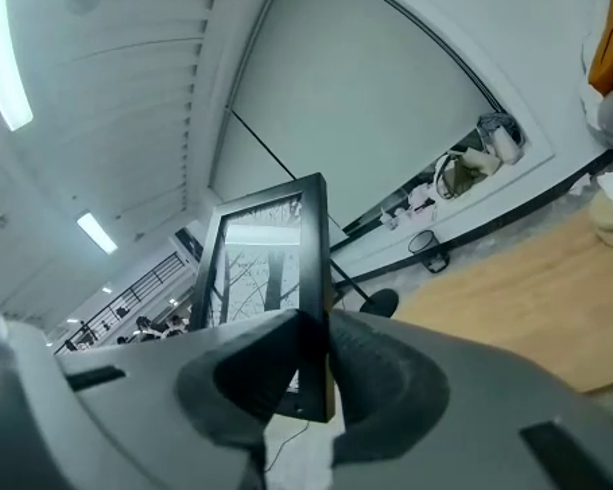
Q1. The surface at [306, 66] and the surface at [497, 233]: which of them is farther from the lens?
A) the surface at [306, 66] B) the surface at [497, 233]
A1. A

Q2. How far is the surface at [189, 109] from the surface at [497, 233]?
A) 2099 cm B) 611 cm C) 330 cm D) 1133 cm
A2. C

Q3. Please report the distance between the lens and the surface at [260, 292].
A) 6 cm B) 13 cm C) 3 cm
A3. B

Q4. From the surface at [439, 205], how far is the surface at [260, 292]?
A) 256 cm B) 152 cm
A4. B

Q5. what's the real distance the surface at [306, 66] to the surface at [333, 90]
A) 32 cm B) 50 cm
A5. A

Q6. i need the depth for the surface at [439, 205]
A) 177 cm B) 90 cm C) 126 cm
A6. C

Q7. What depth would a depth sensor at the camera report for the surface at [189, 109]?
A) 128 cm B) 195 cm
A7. B

